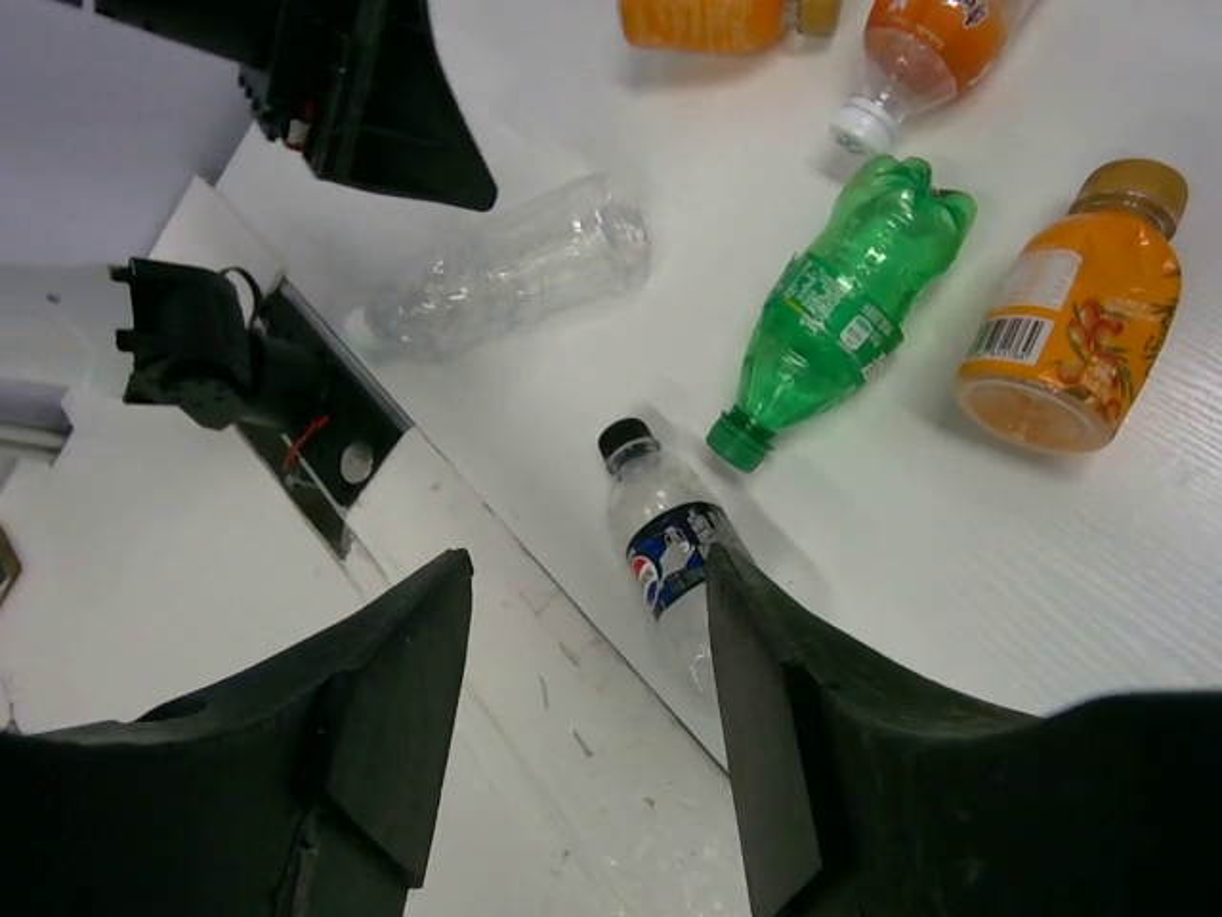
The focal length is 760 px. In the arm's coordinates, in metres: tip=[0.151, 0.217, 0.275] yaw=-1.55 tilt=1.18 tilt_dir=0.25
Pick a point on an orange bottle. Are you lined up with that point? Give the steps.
Orange bottle: at (718, 27)
Spot straight below the gripper: (856, 614)
Error right in the picture ≈ -0.033 m
Error up in the picture ≈ 0.309 m
Picture right, in the arm's axes = (cos(yaw), sin(yaw)) = (cos(-1.55), sin(-1.55)) = (0.021, -1.000)
Picture up, in the arm's axes = (-sin(yaw), cos(yaw)) = (1.000, 0.021)
Move = error right × picture right + error up × picture up = -0.033 × (0.021, -1.000) + 0.309 × (1.000, 0.021) = (0.308, 0.039) m
Goal = tip + move = (0.151, 0.217) + (0.308, 0.039) = (0.459, 0.256) m
Distance to move = √(0.308² + 0.039²) = 0.310 m
Lined up (within 0.02 m)? 0.310 ≥ 0.02, so no
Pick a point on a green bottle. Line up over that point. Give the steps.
Green bottle: at (837, 306)
Spot straight below the gripper: (856, 614)
Error right in the picture ≈ 0.017 m (measured parallel to the ground, though from here the point appears left of the landing spot)
Error up in the picture ≈ 0.131 m
Picture right, in the arm's axes = (cos(yaw), sin(yaw)) = (cos(-1.55), sin(-1.55)) = (0.021, -1.000)
Picture up, in the arm's axes = (-sin(yaw), cos(yaw)) = (1.000, 0.021)
Move = error right × picture right + error up × picture up = 0.017 × (0.021, -1.000) + 0.131 × (1.000, 0.021) = (0.131, -0.014) m
Goal = tip + move = (0.151, 0.217) + (0.131, -0.014) = (0.282, 0.203) m
Distance to move = √(0.131² + (-0.014)²) = 0.132 m
Lined up before moving (within 0.02 m)? 0.132 ≥ 0.02, so no
